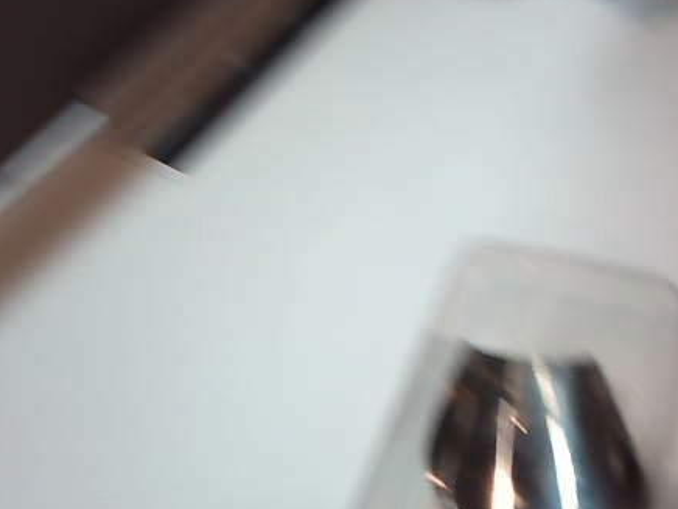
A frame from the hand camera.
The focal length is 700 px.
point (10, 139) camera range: 682 mm
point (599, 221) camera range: 593 mm
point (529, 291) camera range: 555 mm
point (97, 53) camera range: 724 mm
